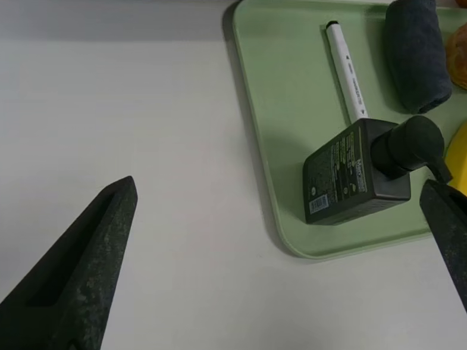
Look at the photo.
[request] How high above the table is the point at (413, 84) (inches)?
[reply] 1.3 inches.
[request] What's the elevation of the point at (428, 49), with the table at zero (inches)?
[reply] 1.9 inches.
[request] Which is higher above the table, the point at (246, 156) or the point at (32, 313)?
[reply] The point at (32, 313).
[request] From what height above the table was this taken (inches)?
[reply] 12.4 inches.
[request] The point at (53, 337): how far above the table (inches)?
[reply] 9.3 inches.
